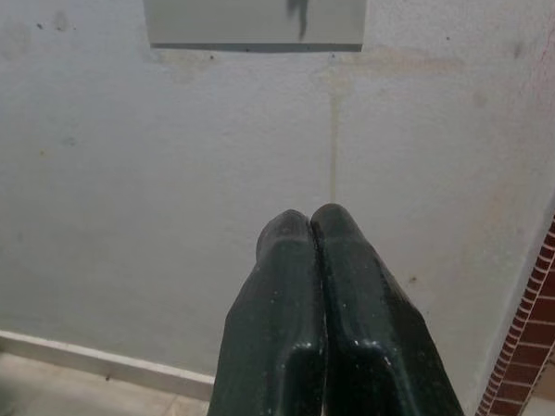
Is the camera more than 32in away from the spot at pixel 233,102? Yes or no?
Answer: no
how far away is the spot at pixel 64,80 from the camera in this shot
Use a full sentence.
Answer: Looking through the camera, the spot at pixel 64,80 is about 613mm away.
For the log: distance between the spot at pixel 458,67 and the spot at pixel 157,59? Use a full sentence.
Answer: The distance from the spot at pixel 458,67 to the spot at pixel 157,59 is 410mm.
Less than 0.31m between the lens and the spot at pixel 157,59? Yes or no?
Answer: no
